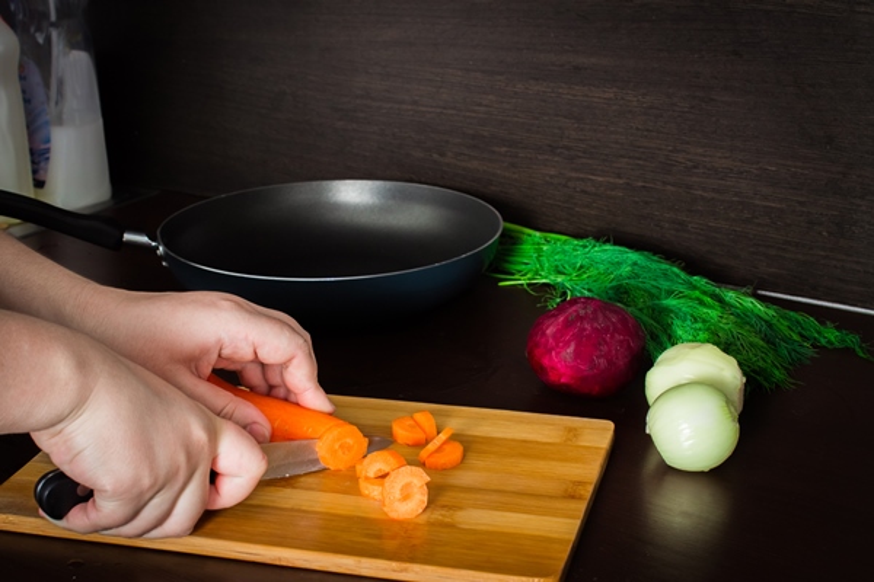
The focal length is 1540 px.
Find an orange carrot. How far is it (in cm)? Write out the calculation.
Location: (306, 427)
Opposite edges: (209, 379), (363, 456)
Span in the image = sqrt((363 - 209)**2 + (456 - 379)**2) = 172 px
Actual span ~ 11.2 cm
Depth = focal length * actual span / span in the image = 1540 * 11.2 / 172 = 100.3 cm
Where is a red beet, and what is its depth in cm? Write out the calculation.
Location: (586, 347)
Opposite edges: (526, 348), (644, 345)
Span in the image = sqrt((644 - 526)**2 + (348 - 345)**2) = 118 px
Actual span ~ 8.3 cm
Depth = focal length * actual span / span in the image = 1540 * 8.3 / 118 = 108.3 cm
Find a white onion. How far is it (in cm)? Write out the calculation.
Location: (697, 371)
Opposite edges: (650, 368), (745, 379)
Span in the image = sqrt((745 - 650)**2 + (379 - 368)**2) = 96 px
Actual span ~ 6.4 cm
Depth = focal length * actual span / span in the image = 1540 * 6.4 / 96 = 102.7 cm
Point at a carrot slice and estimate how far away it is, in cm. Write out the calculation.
Location: (405, 492)
Opposite edges: (395, 518), (415, 467)
Span in the image = sqrt((415 - 395)**2 + (518 - 467)**2) = 55 px
Actual span ~ 3.3 cm
Depth = focal length * actual span / span in the image = 1540 * 3.3 / 55 = 92.4 cm
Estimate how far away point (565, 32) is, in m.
1.313
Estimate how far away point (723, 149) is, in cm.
126.8
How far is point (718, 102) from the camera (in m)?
1.258
